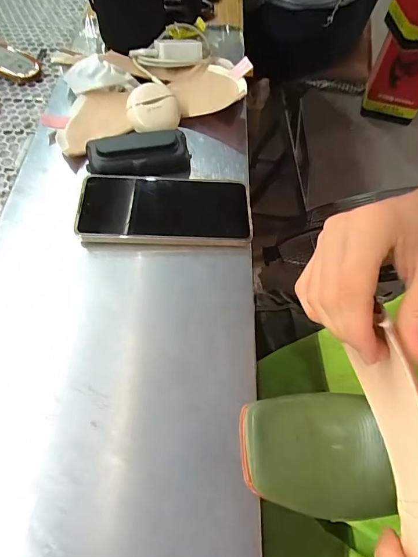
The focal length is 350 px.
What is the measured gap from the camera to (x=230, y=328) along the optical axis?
0.300m

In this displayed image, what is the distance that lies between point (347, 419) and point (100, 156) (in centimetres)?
32.1

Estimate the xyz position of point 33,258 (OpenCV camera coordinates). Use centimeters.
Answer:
(-15.9, -1.8, 32.2)

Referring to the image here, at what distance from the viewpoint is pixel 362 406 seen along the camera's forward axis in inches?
10.01

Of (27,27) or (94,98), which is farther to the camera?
(27,27)

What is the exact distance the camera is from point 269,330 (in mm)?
481

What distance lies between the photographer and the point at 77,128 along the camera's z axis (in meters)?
0.389

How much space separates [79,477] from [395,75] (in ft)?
6.080

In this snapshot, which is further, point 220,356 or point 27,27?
point 27,27

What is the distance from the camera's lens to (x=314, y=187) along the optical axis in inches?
69.80

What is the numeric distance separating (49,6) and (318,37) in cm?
51.5

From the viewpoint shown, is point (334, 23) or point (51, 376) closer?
point (51, 376)

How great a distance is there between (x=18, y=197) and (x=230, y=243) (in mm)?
213

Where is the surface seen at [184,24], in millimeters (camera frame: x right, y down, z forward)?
(-33, -347, 485)

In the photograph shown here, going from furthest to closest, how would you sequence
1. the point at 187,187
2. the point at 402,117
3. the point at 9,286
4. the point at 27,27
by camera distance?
the point at 402,117, the point at 27,27, the point at 187,187, the point at 9,286

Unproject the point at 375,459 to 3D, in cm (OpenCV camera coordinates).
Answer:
(11.3, 12.3, 24.0)

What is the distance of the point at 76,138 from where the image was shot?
0.383 meters

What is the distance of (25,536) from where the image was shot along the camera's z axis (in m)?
0.221

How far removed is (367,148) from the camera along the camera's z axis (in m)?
1.768

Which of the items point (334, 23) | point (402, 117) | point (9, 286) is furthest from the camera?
point (402, 117)

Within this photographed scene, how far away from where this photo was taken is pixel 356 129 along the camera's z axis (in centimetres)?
167.3

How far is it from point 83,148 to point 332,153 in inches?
61.19

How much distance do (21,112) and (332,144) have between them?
1498 mm
